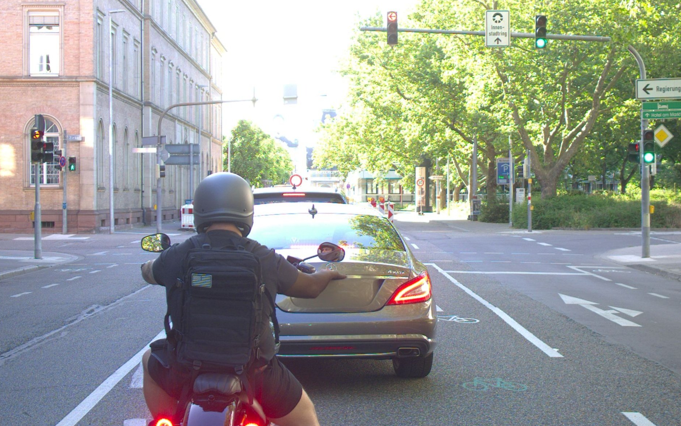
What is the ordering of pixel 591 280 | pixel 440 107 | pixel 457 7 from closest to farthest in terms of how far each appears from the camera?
pixel 591 280
pixel 457 7
pixel 440 107

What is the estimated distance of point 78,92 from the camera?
48.3 m

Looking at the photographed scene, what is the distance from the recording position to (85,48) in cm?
4828

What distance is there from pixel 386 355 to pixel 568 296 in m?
10.6

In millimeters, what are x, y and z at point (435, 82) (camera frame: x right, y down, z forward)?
(5306, -7204, 69644)

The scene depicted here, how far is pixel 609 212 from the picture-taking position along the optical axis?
174 feet

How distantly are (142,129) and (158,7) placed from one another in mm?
6989

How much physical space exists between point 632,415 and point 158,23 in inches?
2125

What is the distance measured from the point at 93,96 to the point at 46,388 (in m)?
39.3

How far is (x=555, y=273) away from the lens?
25.0 meters

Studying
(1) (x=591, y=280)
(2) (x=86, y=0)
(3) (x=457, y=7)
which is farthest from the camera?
(3) (x=457, y=7)

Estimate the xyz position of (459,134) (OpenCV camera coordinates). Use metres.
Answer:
(7.15, -4.68, 74.74)

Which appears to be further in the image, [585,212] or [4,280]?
[585,212]

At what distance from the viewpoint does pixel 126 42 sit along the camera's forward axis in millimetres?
53777

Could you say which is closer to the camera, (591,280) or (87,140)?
(591,280)

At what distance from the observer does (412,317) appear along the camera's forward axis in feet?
30.3

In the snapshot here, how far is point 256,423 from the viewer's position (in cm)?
487

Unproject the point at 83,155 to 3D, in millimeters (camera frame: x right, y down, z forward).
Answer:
(-9873, -2187, 48028)

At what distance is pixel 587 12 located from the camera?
160 ft

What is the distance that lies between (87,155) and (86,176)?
2.66 feet

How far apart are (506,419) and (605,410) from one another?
888mm

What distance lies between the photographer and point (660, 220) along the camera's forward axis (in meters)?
50.4
